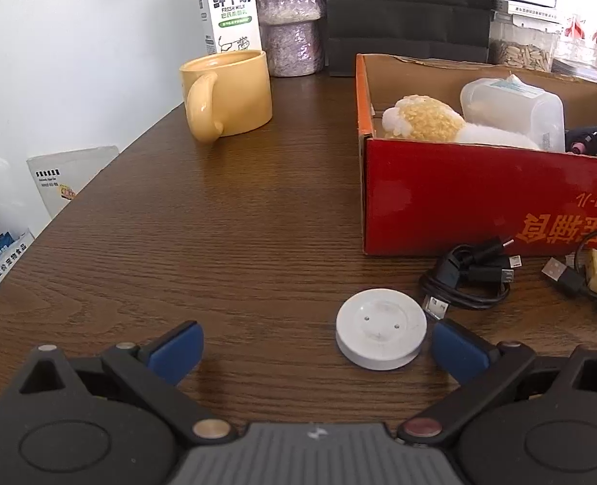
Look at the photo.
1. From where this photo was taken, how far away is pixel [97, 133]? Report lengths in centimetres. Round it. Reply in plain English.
The depth is 80 centimetres.
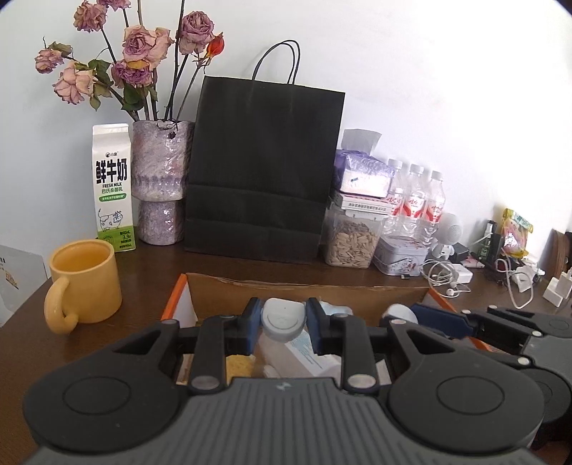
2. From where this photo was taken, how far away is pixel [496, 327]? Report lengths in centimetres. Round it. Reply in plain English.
The depth is 13 centimetres.
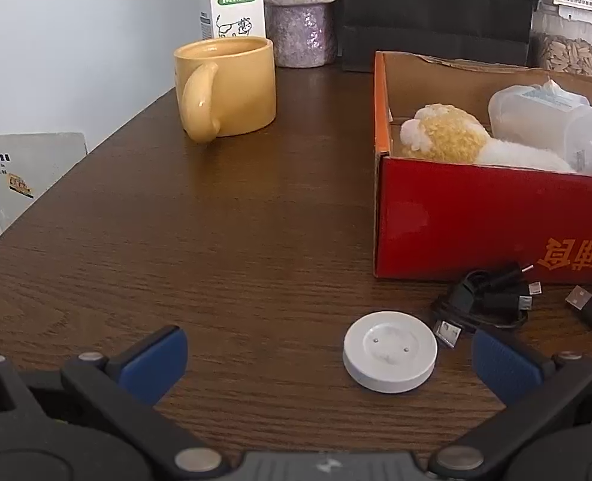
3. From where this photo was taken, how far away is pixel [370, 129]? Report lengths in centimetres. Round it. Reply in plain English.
The depth is 40 centimetres.
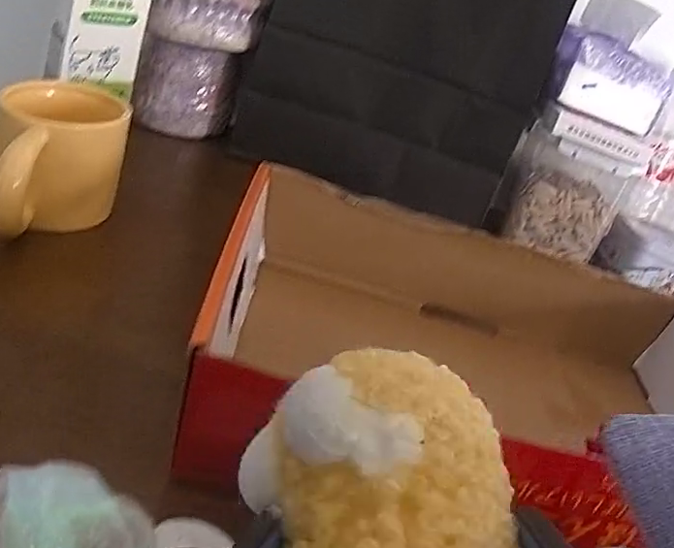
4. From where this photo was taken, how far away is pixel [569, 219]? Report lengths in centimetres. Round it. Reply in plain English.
The depth is 67 centimetres.
